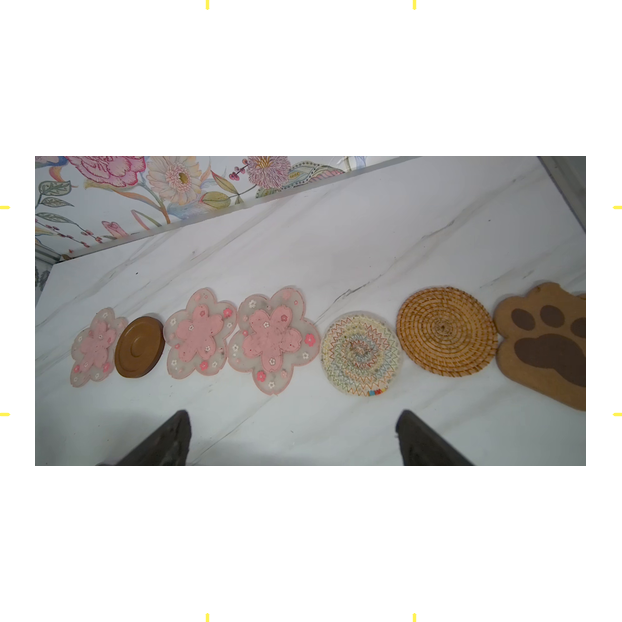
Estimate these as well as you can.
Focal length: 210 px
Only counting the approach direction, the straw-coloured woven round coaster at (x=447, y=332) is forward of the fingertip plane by 6 in.
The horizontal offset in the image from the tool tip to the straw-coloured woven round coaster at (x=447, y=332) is 8 in to the right.
